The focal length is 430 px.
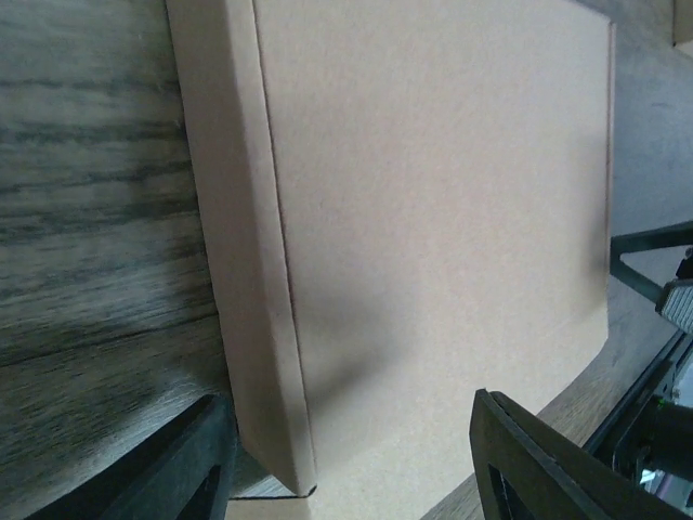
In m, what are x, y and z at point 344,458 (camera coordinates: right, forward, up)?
(-0.001, 0.103, -0.048)

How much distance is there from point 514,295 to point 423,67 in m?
0.084

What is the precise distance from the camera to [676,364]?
50.0 cm

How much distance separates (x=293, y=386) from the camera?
0.091m

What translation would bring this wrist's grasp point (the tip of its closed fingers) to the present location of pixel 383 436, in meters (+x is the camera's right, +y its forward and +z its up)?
(0.008, 0.017, -0.011)

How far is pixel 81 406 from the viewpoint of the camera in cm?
9.3

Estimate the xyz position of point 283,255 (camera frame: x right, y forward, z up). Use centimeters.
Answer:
(-1.4, 8.7, 0.2)

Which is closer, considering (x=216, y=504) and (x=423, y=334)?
(x=216, y=504)

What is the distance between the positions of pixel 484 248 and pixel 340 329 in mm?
62

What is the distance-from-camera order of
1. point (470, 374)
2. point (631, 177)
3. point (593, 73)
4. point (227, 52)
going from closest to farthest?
1. point (227, 52)
2. point (470, 374)
3. point (593, 73)
4. point (631, 177)

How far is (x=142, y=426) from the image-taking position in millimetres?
102

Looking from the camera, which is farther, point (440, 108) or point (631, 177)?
point (631, 177)

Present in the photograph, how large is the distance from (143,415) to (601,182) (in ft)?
0.698

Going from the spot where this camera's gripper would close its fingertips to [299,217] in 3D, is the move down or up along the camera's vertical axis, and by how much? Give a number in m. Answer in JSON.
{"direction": "up", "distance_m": 0.044}

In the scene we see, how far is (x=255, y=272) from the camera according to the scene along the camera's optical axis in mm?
88

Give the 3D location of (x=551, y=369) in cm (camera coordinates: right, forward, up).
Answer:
(8.3, 17.4, -4.4)

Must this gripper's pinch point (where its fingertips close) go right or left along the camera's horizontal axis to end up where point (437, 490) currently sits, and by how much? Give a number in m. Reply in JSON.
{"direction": "right", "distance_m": 0.026}

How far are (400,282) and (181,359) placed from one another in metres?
0.059

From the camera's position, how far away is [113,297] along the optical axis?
0.314 feet

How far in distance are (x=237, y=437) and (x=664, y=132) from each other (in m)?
0.461

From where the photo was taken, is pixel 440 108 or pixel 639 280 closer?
pixel 440 108

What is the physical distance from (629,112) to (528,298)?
25.7 cm

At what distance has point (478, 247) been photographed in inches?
5.26

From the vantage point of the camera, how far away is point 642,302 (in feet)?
1.280

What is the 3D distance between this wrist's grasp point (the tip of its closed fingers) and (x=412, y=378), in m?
0.028

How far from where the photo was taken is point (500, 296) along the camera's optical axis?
14.5 centimetres

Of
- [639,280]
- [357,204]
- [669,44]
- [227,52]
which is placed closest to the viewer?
[227,52]
